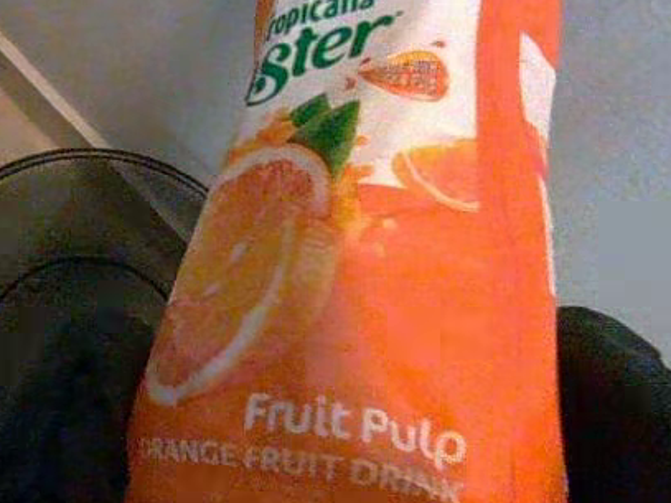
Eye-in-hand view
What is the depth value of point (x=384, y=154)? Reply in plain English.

Seen from the camera, point (x=384, y=154) lies at a depth of 76 millimetres.

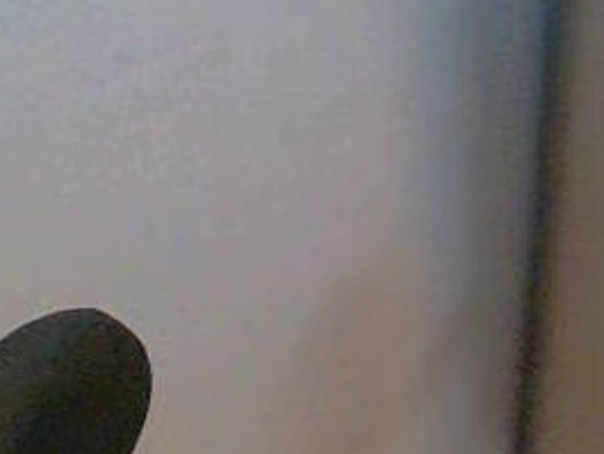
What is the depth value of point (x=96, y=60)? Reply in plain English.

Seen from the camera, point (x=96, y=60) lies at a depth of 251 millimetres.

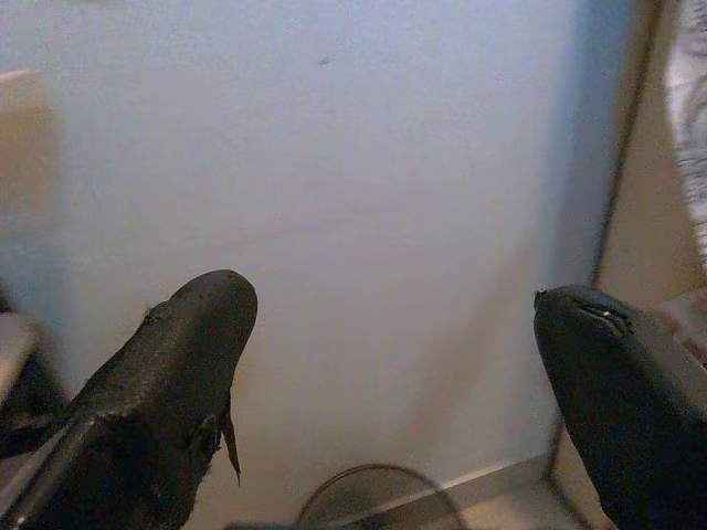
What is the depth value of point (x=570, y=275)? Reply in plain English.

Seen from the camera, point (x=570, y=275) lies at a depth of 689 millimetres.

